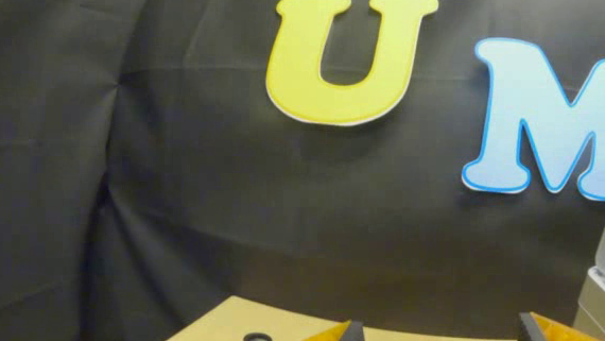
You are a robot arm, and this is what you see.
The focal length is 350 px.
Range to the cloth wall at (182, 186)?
~31.5in.
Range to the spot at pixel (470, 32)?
~23.3in.
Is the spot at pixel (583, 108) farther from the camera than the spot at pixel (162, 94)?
No.
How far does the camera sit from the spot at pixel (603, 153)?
~19.3in.
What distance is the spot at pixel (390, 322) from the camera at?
~27.0in.
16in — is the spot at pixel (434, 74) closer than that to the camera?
No.
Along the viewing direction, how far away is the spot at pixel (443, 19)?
~24.0in.
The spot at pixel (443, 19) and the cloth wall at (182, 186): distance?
~28.6in.
